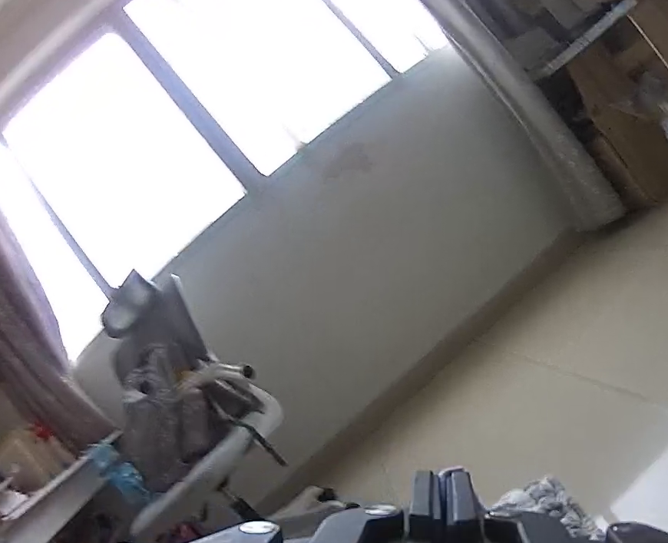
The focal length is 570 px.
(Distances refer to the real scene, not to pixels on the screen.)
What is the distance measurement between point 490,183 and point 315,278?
822mm

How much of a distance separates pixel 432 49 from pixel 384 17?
0.266 m

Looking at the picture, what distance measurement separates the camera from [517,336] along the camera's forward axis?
76.97 inches

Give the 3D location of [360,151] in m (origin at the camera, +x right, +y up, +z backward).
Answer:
(0.098, 0.493, -2.324)

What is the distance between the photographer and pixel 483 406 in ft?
5.423

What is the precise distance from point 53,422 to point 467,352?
1727 millimetres

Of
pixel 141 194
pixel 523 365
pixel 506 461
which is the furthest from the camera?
pixel 141 194

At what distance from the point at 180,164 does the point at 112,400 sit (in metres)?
1.005

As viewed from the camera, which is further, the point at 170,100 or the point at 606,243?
the point at 170,100

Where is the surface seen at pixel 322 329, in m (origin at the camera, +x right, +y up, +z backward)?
(-0.046, -0.229, -2.298)

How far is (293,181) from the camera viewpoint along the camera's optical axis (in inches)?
91.39

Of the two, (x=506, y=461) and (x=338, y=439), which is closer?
(x=506, y=461)

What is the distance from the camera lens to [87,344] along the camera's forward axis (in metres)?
2.256

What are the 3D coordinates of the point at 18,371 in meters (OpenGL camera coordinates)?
(-1.327, -0.357, -2.093)

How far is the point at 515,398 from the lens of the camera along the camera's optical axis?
5.047 feet

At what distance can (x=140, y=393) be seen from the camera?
1.730 meters

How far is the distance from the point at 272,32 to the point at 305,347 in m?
1.366

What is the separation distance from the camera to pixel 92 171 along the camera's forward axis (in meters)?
2.341

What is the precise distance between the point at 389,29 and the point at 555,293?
4.429 feet

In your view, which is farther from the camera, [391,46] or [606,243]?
[391,46]

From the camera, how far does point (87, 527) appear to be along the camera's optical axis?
179.9 cm

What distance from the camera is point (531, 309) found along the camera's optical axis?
208.3 cm

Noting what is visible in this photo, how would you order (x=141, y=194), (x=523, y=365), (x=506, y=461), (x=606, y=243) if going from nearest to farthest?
(x=506, y=461)
(x=523, y=365)
(x=606, y=243)
(x=141, y=194)
